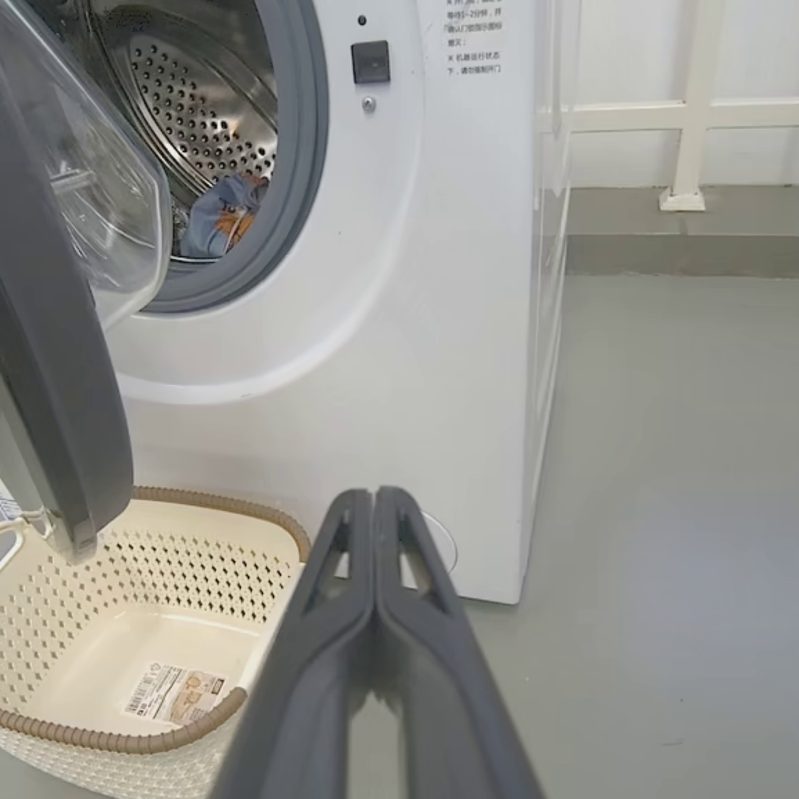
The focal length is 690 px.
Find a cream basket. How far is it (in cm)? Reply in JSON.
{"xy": [96, 657], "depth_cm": 61.7}
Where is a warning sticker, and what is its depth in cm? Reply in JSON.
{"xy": [176, 694], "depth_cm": 57.1}
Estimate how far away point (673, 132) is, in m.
1.097
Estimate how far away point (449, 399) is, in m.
0.476
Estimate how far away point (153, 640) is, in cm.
62.4
